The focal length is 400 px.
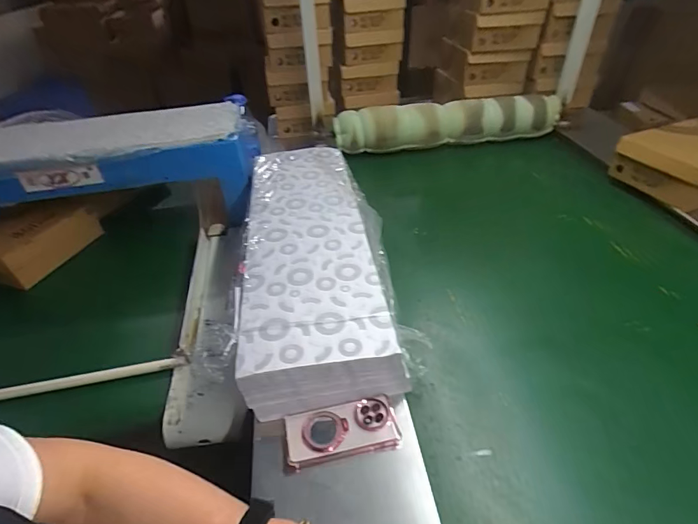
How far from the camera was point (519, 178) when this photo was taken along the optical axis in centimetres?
134.9

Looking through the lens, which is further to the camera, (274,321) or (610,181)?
(610,181)

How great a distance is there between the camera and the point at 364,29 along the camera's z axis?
4.753ft

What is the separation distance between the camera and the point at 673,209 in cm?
105.7

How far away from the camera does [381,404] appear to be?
2.012 ft

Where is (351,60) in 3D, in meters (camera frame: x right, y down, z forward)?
(0.008, -0.718, 1.445)

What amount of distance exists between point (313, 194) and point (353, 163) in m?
0.419

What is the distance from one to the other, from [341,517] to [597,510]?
34.1 centimetres

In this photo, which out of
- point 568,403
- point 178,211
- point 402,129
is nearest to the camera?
point 568,403

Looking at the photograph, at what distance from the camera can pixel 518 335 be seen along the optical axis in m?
0.749

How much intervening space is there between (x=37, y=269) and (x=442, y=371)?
3.180 ft

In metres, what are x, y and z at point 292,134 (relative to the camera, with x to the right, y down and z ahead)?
(-0.200, -0.448, 1.419)

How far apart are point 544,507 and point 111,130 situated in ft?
4.212

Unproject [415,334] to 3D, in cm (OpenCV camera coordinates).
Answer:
(11.0, 12.0, 66.7)

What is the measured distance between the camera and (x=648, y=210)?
45.91 inches

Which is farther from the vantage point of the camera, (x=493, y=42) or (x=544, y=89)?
(x=544, y=89)

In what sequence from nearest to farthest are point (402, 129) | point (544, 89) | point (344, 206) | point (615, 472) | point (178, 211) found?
point (615, 472), point (344, 206), point (178, 211), point (402, 129), point (544, 89)

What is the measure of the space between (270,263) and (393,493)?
0.441m

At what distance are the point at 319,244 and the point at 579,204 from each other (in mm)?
954

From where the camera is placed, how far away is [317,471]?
0.556m

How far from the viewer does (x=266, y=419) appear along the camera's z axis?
0.612 m

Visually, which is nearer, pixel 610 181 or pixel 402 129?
pixel 610 181

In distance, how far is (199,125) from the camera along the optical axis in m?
1.021
